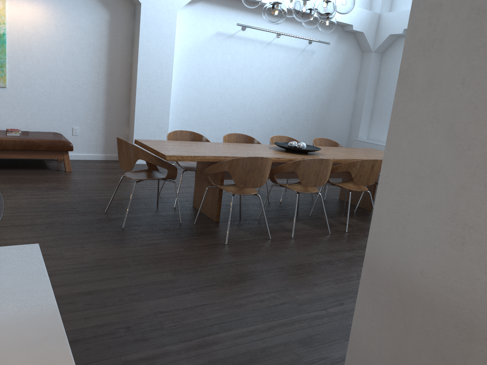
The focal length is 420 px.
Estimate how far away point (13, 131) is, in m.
6.079
